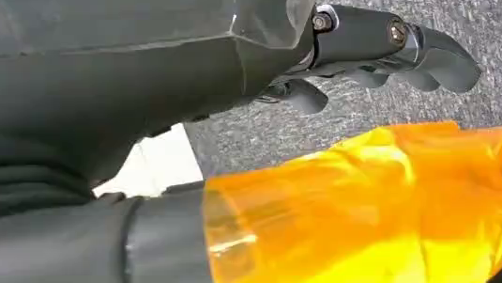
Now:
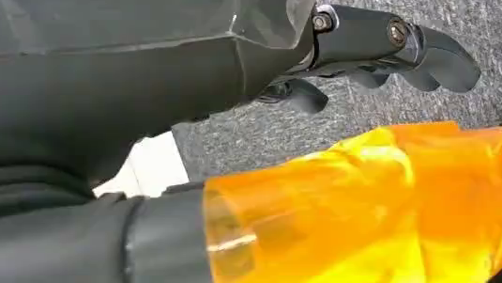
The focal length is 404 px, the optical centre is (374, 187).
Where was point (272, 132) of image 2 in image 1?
[287, 130]
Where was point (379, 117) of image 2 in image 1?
[397, 115]
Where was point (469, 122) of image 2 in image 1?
[492, 121]
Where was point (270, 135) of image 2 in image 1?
[285, 134]
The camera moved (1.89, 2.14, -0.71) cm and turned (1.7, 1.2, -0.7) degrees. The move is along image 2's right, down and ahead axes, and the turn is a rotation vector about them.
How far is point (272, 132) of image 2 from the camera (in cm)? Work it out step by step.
Same point in image 1: (287, 130)
Lens distortion: small
Without the rotation = (287, 130) rotated by (-1.7, -1.2, 0.7) degrees = (279, 141)
Parallax in y = 141 - 132 = 9 px, too small to triangulate
Depth ≈ 88.4 cm
